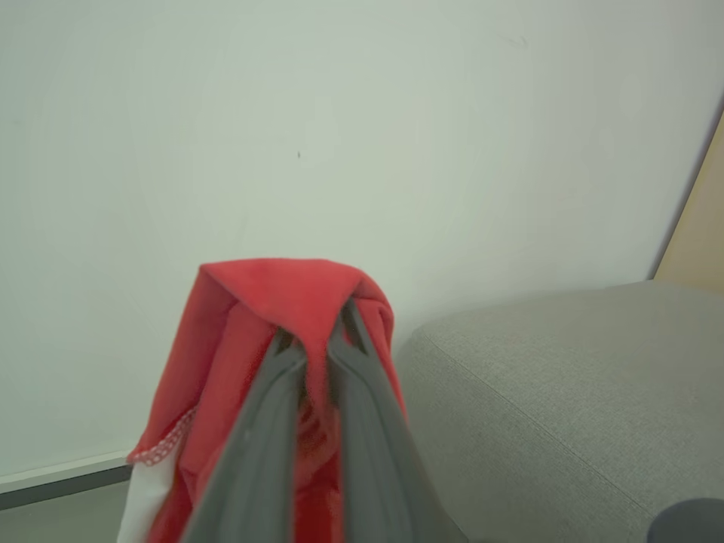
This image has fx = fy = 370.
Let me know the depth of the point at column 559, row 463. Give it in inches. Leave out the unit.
17.7

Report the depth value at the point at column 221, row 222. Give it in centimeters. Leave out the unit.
54.8

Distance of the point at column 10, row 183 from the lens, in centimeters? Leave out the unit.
39.3

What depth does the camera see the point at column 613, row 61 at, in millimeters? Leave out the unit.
855

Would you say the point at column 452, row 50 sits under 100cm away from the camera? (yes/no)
yes

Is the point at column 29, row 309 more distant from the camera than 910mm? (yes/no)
no

